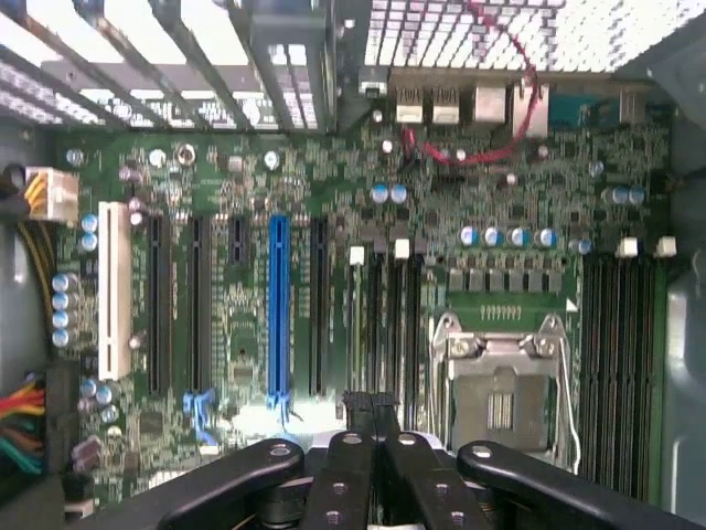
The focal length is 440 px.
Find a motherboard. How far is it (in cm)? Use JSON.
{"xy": [248, 278], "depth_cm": 22.5}
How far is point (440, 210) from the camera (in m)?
0.227
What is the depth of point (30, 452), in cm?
19.5
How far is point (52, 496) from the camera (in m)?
0.194
